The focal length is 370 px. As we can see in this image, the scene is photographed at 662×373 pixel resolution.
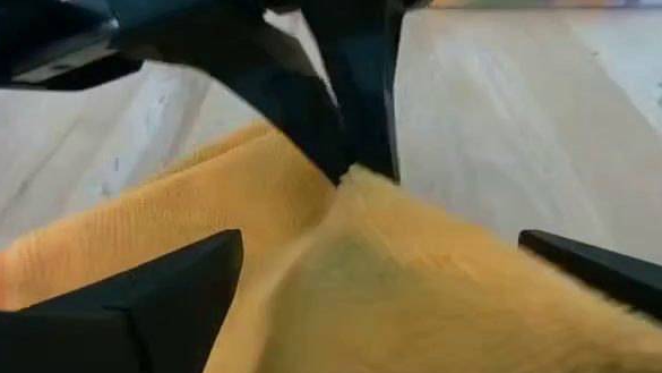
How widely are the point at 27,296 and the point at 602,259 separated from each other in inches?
7.30

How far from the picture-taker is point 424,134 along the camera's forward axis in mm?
215

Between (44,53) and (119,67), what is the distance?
0.95 inches

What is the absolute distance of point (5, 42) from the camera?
9.2cm

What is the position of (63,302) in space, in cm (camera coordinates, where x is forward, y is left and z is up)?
(6.1, 4.4, -1.9)

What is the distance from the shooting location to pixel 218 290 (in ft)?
0.299

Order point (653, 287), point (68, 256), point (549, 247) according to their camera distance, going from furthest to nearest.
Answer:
point (68, 256)
point (549, 247)
point (653, 287)

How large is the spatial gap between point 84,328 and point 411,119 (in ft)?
0.662

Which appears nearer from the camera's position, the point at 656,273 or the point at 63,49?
the point at 656,273

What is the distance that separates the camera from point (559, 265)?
86mm

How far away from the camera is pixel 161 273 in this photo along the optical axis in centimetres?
7.2

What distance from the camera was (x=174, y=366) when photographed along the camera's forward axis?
73 mm

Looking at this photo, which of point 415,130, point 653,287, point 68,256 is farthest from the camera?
point 415,130

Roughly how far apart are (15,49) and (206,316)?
84mm

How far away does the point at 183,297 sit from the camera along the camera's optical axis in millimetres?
75

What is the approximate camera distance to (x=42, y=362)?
4.5 cm

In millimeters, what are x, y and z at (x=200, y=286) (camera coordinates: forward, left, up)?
(82, 29, -22)

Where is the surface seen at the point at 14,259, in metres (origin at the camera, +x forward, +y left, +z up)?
(0.146, 0.125, -0.029)

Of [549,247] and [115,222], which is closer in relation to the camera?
[549,247]

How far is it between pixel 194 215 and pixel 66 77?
6.7 centimetres

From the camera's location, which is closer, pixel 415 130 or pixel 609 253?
pixel 609 253

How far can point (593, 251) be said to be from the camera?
83mm
